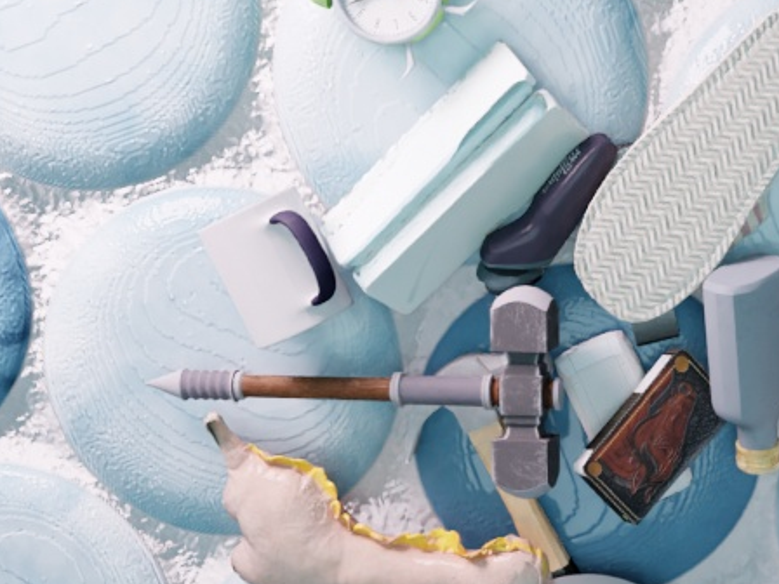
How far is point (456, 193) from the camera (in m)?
1.13
